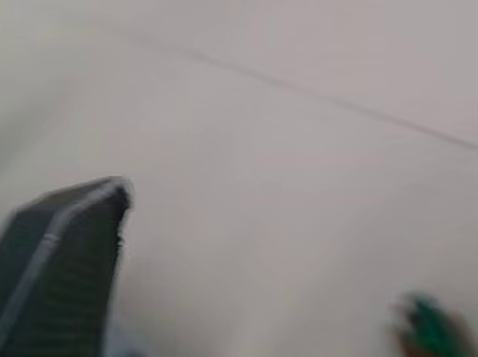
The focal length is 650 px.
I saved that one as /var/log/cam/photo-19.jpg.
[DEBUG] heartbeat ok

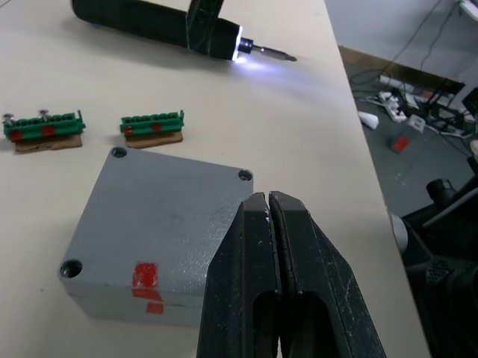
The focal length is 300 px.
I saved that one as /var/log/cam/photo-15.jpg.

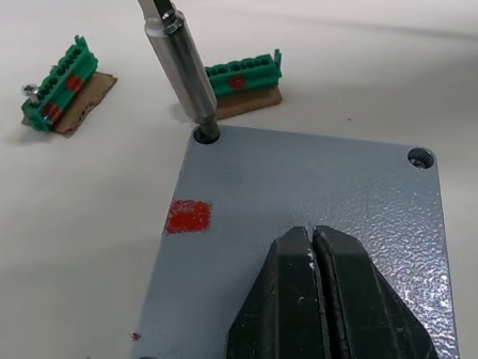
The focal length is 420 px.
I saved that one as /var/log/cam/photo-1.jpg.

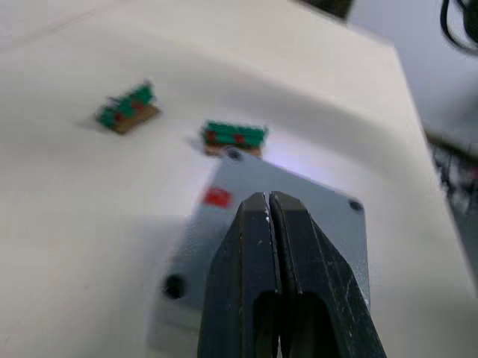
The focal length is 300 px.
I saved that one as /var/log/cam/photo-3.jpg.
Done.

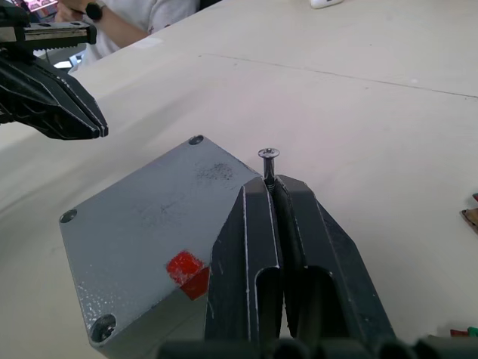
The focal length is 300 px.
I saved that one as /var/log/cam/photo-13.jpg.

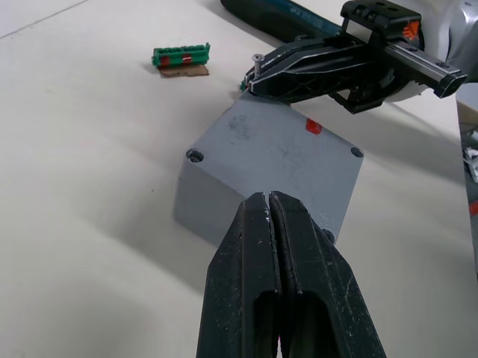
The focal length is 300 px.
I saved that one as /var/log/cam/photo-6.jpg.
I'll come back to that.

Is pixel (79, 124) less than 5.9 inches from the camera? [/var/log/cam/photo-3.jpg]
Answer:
Nope
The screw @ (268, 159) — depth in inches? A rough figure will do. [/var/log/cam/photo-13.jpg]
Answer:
4 inches
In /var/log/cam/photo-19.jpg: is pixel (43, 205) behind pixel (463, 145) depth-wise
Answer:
Nope
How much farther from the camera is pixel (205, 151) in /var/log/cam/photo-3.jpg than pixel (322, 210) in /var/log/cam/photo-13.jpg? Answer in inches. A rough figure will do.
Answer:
6 inches
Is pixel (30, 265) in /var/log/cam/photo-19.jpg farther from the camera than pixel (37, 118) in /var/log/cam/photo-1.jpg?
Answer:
Nope
